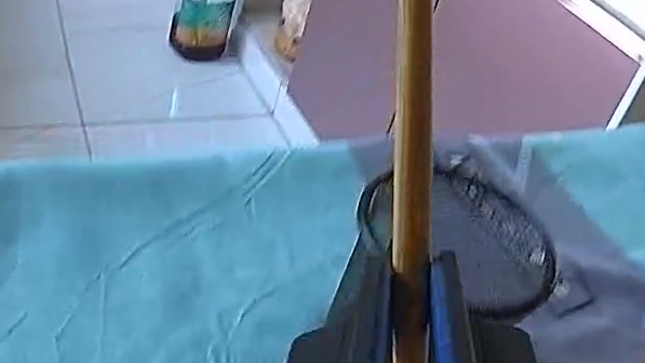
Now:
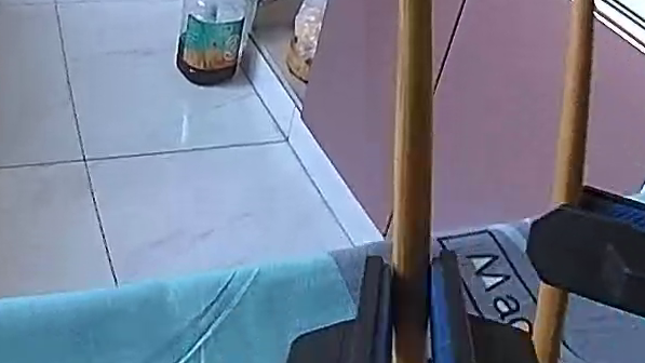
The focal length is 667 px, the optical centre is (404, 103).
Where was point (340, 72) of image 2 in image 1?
[326, 53]
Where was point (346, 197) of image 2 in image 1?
hidden
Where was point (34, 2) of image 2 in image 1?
out of view
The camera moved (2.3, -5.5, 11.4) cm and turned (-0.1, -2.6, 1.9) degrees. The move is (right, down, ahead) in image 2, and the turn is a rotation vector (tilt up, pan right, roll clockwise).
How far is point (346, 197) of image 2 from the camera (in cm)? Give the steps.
Same point in image 1: hidden, so can't triangulate
Depth ≈ 135.7 cm
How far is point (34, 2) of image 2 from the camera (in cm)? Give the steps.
Same point in image 1: out of view, so can't triangulate
Depth ≈ 182.2 cm
